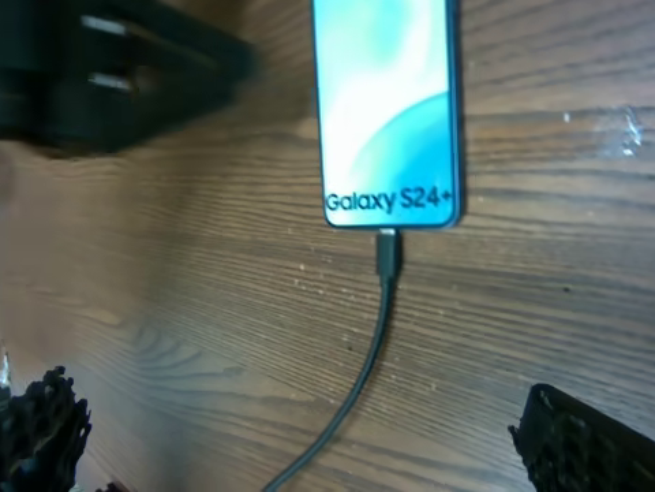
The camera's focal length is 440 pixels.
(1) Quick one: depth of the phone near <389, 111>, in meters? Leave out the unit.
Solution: 0.205
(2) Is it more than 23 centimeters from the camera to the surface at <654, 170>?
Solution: no
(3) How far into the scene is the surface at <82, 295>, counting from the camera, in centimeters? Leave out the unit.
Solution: 48.5
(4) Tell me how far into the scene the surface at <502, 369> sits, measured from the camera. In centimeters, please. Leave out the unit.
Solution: 19.4
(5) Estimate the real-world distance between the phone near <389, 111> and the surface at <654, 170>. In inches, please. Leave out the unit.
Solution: 4.1
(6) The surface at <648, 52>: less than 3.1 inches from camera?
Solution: no
